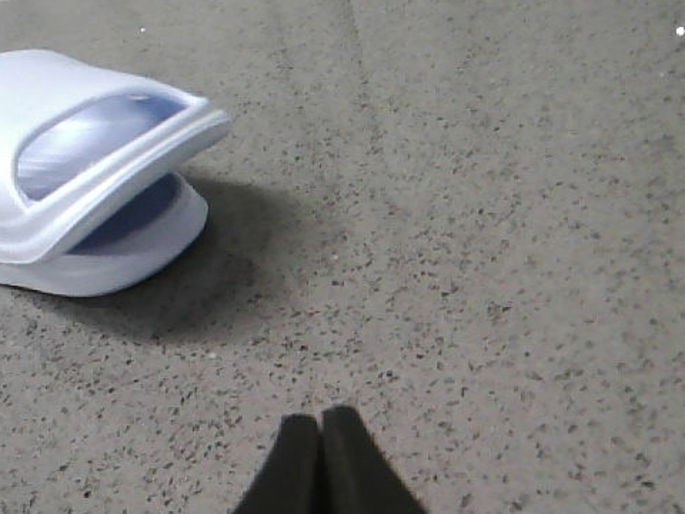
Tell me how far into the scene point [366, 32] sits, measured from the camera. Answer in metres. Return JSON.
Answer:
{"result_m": 0.453}
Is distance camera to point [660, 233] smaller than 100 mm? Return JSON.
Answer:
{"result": false}
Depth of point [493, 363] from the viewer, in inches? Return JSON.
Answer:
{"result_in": 9.0}
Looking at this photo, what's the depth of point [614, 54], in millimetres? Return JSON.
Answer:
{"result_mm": 355}
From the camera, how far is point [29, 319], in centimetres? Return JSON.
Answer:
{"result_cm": 30.8}
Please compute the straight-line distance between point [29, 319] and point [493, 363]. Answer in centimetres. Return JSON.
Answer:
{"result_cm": 20.4}
